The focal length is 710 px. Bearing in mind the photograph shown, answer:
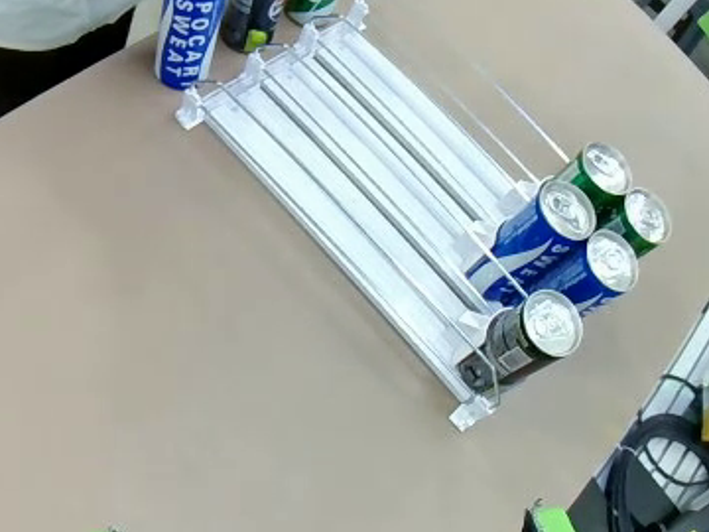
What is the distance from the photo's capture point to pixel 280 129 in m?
0.658

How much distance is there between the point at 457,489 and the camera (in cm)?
57.6

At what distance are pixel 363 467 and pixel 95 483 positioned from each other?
211 mm

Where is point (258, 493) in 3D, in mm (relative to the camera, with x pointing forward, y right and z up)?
(520, -71, -173)

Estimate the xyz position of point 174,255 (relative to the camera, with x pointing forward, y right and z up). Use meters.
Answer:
(0.578, -0.148, 0.010)

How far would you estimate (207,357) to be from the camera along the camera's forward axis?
552 millimetres

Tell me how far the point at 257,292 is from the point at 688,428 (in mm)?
627

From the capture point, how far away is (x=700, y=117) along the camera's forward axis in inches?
36.18

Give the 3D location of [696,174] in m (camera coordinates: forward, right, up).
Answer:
(0.861, 0.448, 0.127)

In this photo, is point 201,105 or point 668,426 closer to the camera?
point 201,105

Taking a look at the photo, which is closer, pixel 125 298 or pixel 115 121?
pixel 125 298

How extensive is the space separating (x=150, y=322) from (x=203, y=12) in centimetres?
26.2

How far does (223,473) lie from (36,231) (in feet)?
0.821

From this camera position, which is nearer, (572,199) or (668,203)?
(572,199)

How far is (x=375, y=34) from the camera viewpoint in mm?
761

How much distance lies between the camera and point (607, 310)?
711mm

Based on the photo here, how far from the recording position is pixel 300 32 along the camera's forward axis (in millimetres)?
727

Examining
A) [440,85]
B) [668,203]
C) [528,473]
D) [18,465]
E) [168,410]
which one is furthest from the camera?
[668,203]

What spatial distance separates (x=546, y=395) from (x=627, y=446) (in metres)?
0.258

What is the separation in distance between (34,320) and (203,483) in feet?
0.605

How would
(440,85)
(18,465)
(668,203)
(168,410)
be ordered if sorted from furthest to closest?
1. (668,203)
2. (440,85)
3. (168,410)
4. (18,465)

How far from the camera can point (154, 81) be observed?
0.642 m

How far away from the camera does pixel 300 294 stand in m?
0.599
